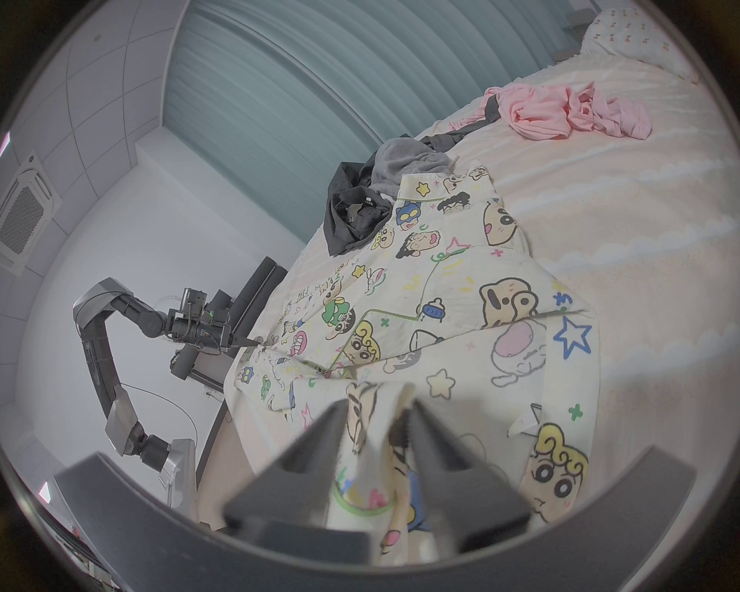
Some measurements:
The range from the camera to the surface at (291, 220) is 231.3 cm.
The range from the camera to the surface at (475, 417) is 9.8 cm.
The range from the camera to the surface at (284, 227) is 241.0 cm.
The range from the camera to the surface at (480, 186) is 21.0 cm.
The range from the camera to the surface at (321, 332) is 30.2 cm.
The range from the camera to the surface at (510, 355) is 10.4 cm.
